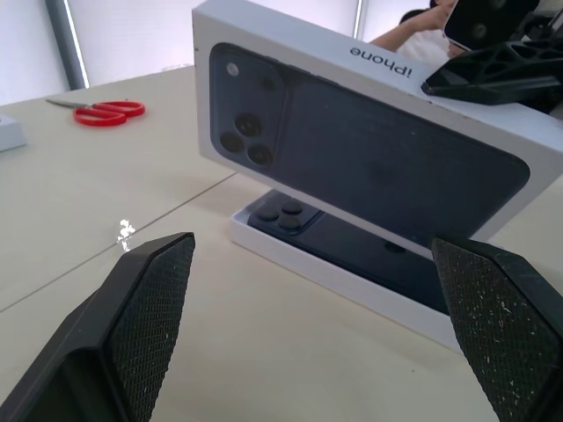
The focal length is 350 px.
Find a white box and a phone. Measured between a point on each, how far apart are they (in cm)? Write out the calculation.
White box: pixel (413, 316), depth ≈ 19.7 cm
Phone: pixel (401, 171), depth ≈ 16.0 cm
Gap in the image plane ≈ 8.1 cm
Depth gap = 19.7 − 16.0 = 3.7 cm
Distance = √(gap in the image plane² + depth gap²) = √(8.1² + 3.7²) = 8.9 cm
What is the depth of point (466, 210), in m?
0.16
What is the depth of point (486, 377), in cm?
7.5
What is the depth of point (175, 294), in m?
0.09
